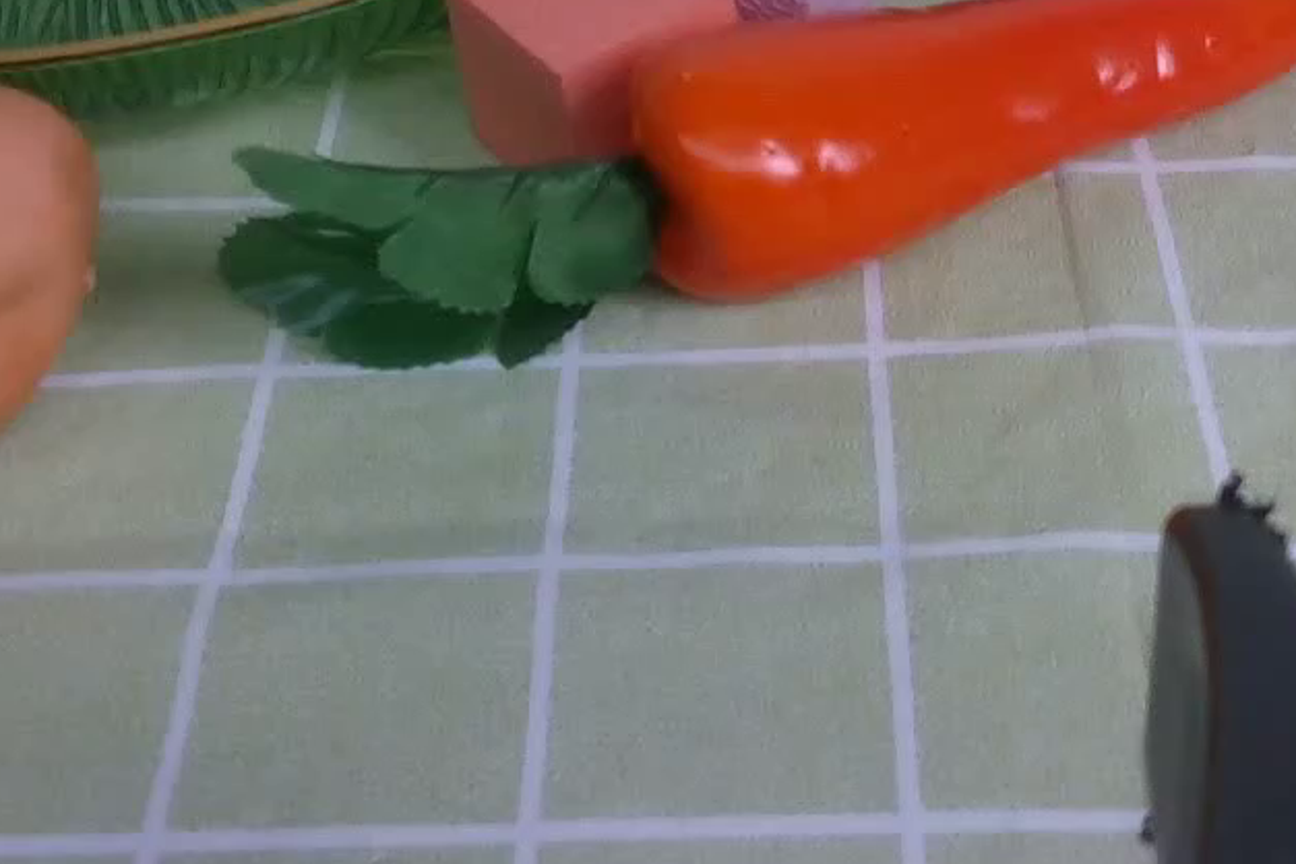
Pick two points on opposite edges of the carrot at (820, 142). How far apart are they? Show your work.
Real size ~ 3.9 cm
Edges: (790, 22), (852, 266)
Size in the image = sqrt((852 - 790)**2 + (266 - 22)**2) = 252 px
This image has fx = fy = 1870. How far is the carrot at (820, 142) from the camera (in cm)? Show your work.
Distance = focal length * real size / size in the image = 1870 * 3.9 / 252 = 28.9 cm
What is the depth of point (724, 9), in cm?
30.3
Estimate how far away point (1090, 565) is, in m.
0.26
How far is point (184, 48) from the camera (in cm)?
30.3
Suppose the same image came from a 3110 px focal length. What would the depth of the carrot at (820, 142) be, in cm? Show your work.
Distance = focal length * real size / size in the image = 3110 * 3.9 / 252 = 48.1 cm
